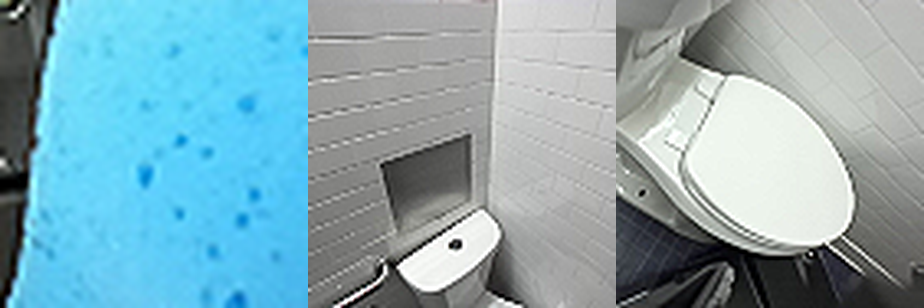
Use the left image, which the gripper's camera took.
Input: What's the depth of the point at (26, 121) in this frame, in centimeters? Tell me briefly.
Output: In camera coordinates, the point at (26, 121) has a depth of 68.2 cm.
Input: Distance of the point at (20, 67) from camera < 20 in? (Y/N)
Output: N
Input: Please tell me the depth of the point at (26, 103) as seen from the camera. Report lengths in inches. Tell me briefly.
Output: In camera coordinates, the point at (26, 103) has a depth of 26.8 in.
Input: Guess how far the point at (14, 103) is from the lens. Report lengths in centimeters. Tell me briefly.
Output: The range from the camera to the point at (14, 103) is 69.2 cm.
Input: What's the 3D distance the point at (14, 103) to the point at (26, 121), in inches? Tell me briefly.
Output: Going straight from the point at (14, 103) to the point at (26, 121) covers 1.3 in.
